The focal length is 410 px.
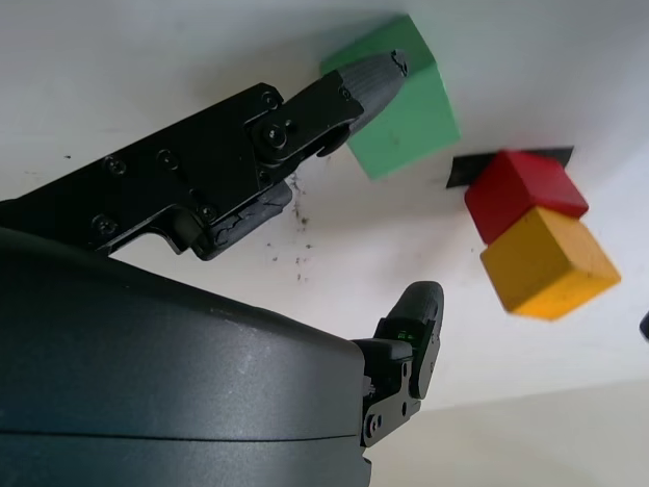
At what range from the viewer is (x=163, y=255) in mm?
299

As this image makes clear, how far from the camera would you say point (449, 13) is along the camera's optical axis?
19.1 cm

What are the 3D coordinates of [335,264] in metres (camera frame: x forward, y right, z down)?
(0.340, 0.009, 0.018)

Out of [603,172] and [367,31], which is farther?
[603,172]

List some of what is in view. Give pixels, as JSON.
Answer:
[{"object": "green cube block", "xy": [401, 96]}]

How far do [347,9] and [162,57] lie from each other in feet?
0.290

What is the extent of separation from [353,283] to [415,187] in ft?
0.396

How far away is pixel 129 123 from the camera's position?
214 mm

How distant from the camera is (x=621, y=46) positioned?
21.6 centimetres

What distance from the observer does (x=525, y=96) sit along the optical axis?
0.232m

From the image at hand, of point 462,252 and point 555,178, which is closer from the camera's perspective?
point 555,178

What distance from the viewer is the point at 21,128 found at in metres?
0.208

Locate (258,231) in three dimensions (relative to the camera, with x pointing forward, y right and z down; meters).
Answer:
(0.293, -0.047, -0.009)

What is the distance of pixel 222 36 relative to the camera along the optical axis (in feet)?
0.612

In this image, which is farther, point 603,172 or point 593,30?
point 603,172

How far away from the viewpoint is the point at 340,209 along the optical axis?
11.33 inches

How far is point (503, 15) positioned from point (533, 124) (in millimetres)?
78

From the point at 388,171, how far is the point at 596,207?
8.79 inches
